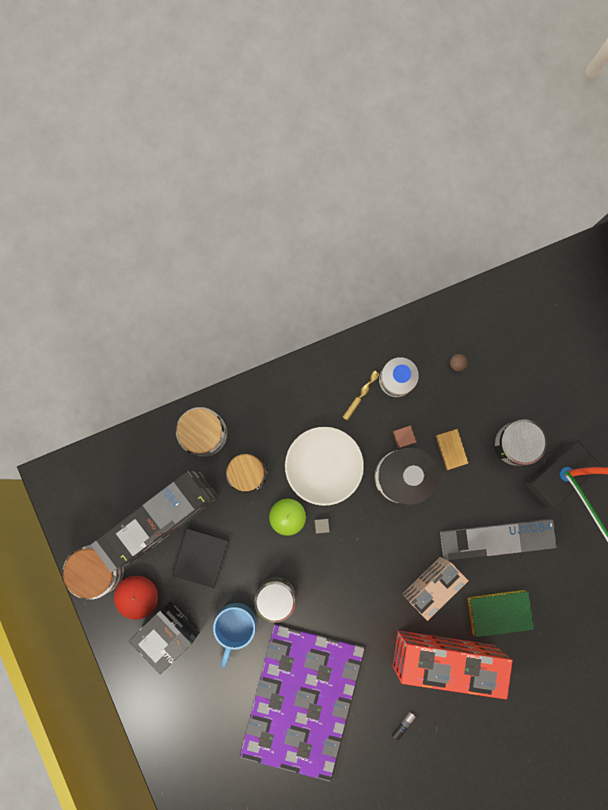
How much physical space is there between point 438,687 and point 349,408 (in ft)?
1.655

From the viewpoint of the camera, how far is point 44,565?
2.793 meters

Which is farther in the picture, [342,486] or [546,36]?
[546,36]

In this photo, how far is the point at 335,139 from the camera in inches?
127.80

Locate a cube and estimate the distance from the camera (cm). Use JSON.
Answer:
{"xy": [404, 437], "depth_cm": 246.0}

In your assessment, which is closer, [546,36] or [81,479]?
[81,479]

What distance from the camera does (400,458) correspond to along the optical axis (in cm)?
223.1

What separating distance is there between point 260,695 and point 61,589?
59.1 centimetres

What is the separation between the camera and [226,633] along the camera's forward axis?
2.467 meters

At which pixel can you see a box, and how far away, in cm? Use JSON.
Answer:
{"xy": [154, 520], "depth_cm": 218.5}

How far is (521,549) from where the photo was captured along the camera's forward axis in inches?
96.23

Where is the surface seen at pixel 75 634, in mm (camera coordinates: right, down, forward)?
(-440, 443, 2814)

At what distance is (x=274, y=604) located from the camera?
2.353 m

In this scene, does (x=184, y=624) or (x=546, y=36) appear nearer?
(x=184, y=624)

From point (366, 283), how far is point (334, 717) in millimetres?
1119

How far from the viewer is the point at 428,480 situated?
2223 millimetres

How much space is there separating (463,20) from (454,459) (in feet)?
4.074

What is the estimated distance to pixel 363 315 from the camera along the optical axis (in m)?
3.225

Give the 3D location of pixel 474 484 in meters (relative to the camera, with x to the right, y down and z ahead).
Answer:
(0.290, 0.135, 2.486)
